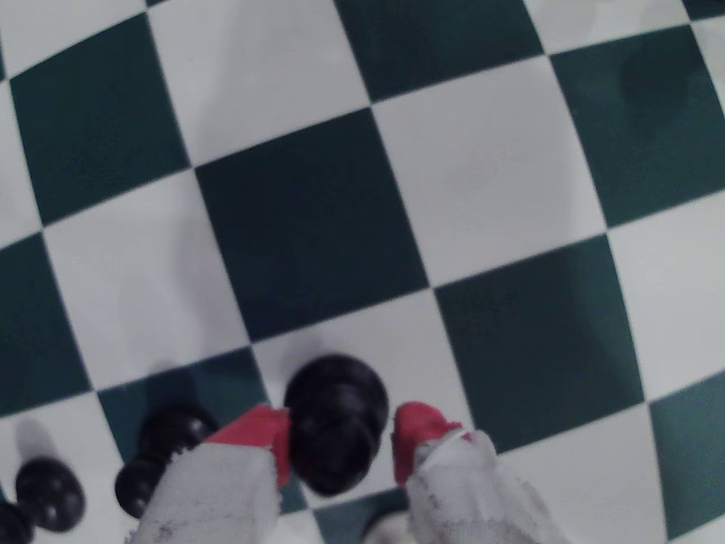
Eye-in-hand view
Input: What's the distance from my viewpoint to the spot at column 71, row 319? No need to be exact. Reply in plain English.
Output: Somewhere near 14 cm.
Input: the depth at the spot at column 92, row 405? No need to be exact. Reply in plain English.
Output: Roughly 14 cm from the viewpoint.
Input: What's the camera's distance to the spot at column 203, row 27? No need to be exact. Reply in plain English.
Output: I'd say 13 cm.
Input: how far away is the spot at column 47, row 279 from the spot at column 627, row 208
No need to be exact. Reply in plain English.
Output: Straight line: 12 cm.
Input: distance camera the spot at column 183, row 102
No need to be exact. Reply in plain English.
Output: Maybe 13 cm.
Input: depth from camera for the spot at column 47, row 279
No need to be exact. Reply in plain English.
Output: The depth is 14 cm.
Input: Along the viewing direction, how far away is the spot at column 627, row 208? No need to be exact. Reply in plain English.
Output: Estimated at 13 cm.
